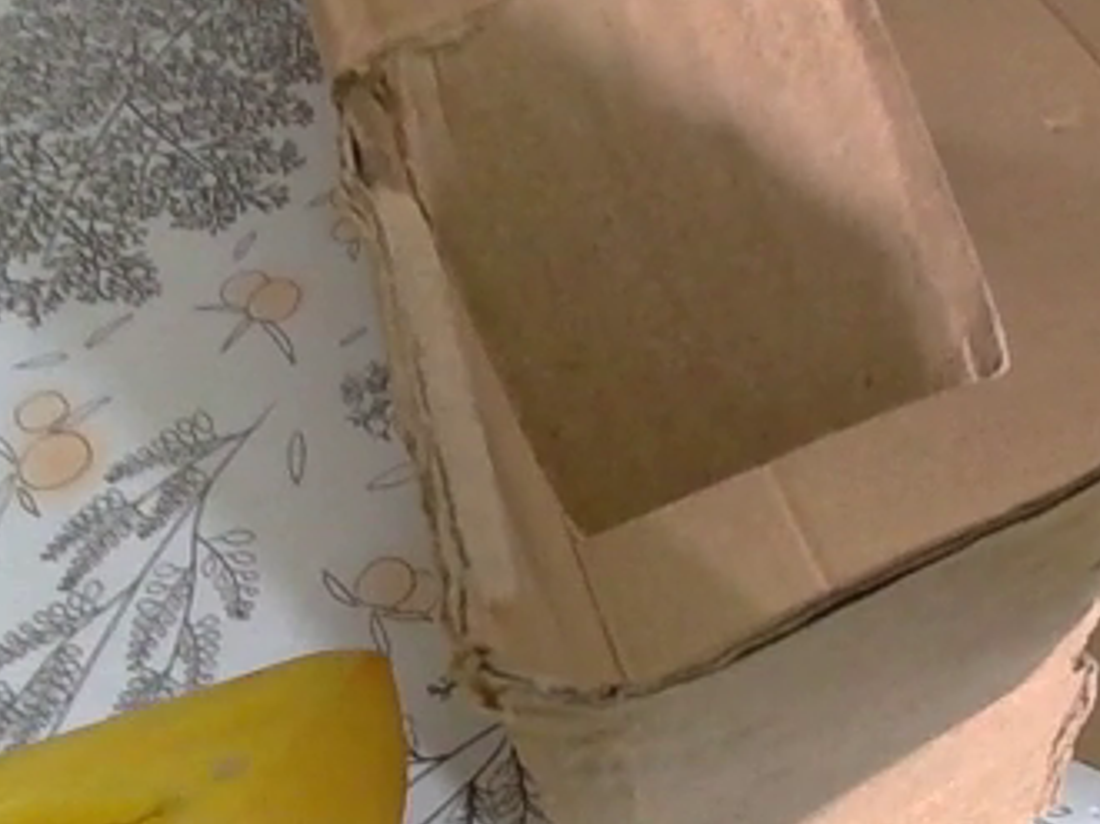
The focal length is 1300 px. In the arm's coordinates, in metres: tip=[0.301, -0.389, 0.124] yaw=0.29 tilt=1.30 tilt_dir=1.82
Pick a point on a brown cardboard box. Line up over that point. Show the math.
Brown cardboard box: at (715, 412)
Where the gripper would land: (769, 707)
Offset right in the picture ≈ -0.006 m
Offset up in the picture ≈ 0.018 m
Picture right, in the arm's axes = (cos(yaw), sin(yaw)) = (cos(0.29), sin(0.29)) = (0.958, 0.286)
Picture up, in the arm's axes = (-sin(yaw), cos(yaw)) = (-0.286, 0.958)
Move = offset right · picture right + offset up · picture up = -0.006 · (0.958, 0.286) + 0.018 · (-0.286, 0.958) = (-0.011, 0.016) m
Goal = tip + move = (0.301, -0.389) + (-0.011, 0.016) = (0.290, -0.373) m
Length of the move = √((-0.011)² + 0.016²) = 0.019 m
Already lined up (within 0.02 m)? 0.019 < 0.02, so yes
